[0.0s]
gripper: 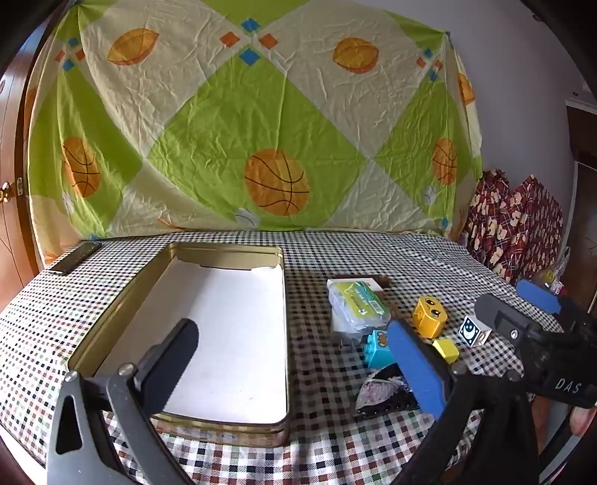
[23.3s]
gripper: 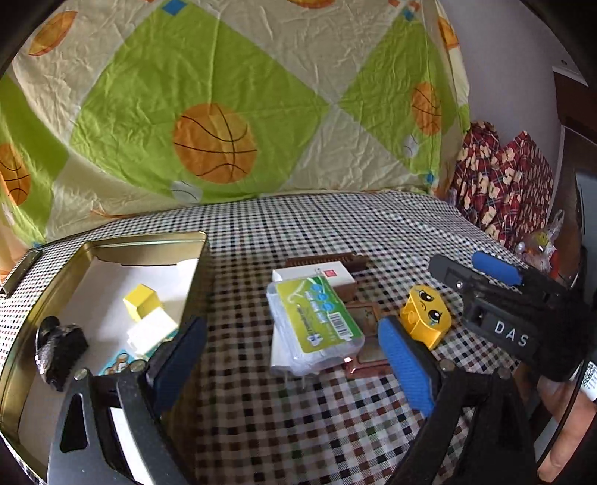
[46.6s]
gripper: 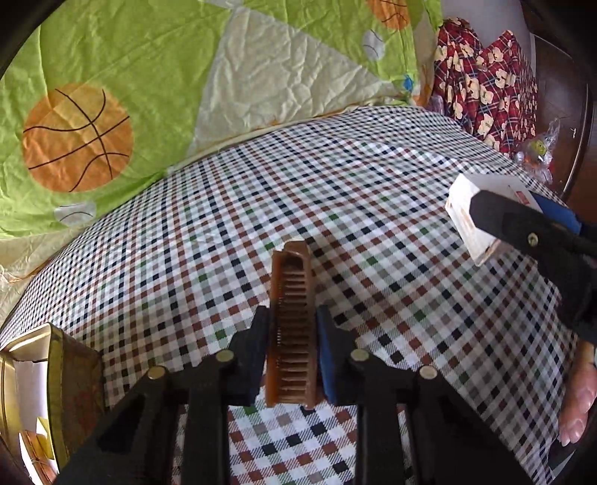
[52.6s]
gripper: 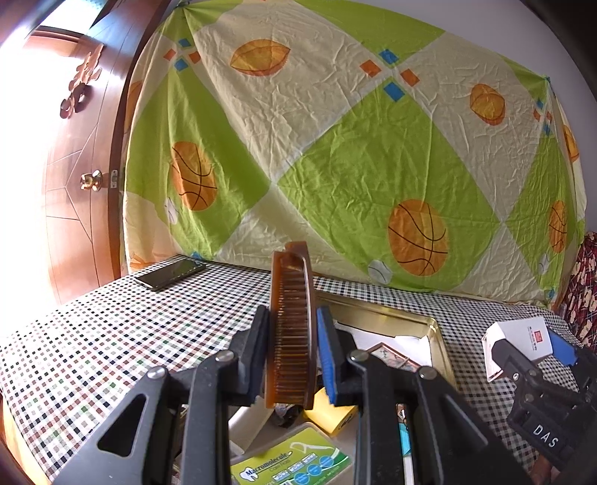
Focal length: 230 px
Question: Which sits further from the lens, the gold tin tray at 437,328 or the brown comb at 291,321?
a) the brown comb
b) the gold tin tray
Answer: b

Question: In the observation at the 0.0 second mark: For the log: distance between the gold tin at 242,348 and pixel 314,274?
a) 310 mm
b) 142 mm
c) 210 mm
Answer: c

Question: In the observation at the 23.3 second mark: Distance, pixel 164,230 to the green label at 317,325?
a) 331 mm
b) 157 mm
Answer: a

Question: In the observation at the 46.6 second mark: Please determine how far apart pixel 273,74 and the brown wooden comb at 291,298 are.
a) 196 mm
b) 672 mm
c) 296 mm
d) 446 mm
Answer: c

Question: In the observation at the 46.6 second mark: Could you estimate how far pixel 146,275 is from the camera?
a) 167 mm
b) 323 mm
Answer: a

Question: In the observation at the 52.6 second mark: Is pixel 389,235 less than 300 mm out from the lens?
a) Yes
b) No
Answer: b

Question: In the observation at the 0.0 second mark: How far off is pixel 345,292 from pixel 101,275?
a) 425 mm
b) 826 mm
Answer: a

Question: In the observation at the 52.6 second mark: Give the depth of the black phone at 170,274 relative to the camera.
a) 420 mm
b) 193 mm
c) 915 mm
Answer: a

